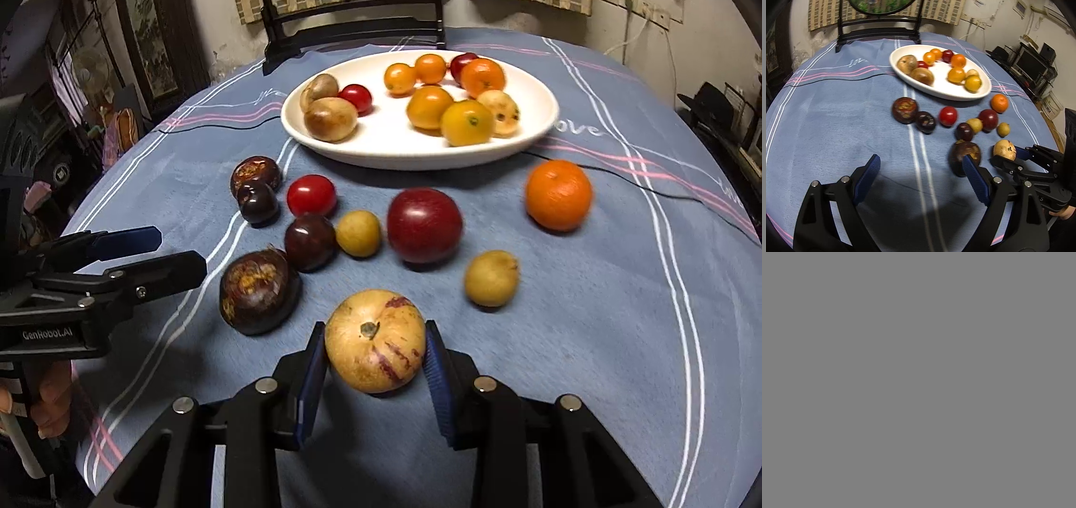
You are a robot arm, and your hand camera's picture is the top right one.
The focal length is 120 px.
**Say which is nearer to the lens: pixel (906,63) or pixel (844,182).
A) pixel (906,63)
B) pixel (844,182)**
B) pixel (844,182)

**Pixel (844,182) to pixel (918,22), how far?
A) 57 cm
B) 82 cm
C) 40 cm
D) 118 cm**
A) 57 cm

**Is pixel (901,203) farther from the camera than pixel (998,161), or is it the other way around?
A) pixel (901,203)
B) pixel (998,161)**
B) pixel (998,161)

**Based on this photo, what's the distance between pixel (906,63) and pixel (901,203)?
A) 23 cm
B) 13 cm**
A) 23 cm

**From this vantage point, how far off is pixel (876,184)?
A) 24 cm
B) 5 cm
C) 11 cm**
C) 11 cm

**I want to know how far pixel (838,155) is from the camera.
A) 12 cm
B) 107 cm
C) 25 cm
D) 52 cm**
A) 12 cm

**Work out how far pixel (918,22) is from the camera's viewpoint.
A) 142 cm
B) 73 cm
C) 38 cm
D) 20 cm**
C) 38 cm

